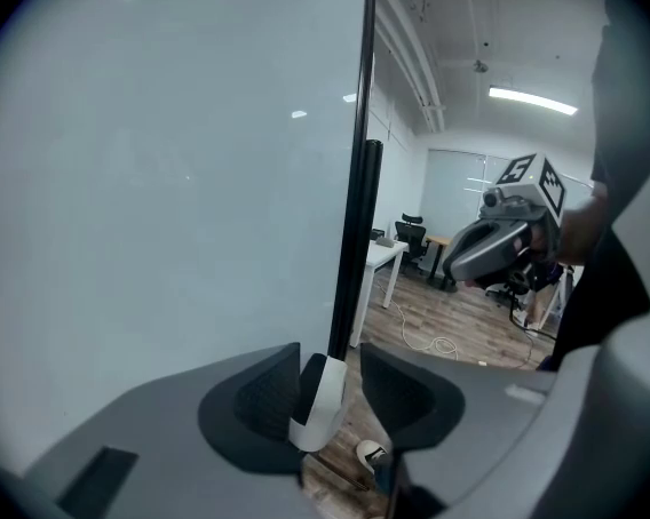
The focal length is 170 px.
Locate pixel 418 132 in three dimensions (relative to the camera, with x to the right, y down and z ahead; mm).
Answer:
(1723, -2374, 2535)

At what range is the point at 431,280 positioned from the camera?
259.4 cm

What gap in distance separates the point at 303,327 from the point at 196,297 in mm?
108

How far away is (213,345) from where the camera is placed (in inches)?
3.50

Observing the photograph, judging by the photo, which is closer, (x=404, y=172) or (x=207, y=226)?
(x=207, y=226)

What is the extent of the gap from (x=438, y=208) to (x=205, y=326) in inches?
130.71

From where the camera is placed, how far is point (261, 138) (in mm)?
79

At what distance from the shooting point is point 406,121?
2135mm

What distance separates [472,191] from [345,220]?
330.2 cm

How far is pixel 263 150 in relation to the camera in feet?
0.271

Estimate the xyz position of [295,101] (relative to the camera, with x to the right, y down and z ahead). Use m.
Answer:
(-0.018, -0.099, 0.085)

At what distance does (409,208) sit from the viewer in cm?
277.4

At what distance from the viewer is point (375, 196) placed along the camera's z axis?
0.174m

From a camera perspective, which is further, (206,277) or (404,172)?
(404,172)

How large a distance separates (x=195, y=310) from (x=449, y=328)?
2137 mm

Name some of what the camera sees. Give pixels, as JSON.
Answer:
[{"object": "eraser", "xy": [323, 408]}]

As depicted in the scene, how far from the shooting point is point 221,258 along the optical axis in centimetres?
8.3

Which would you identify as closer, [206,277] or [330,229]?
[206,277]
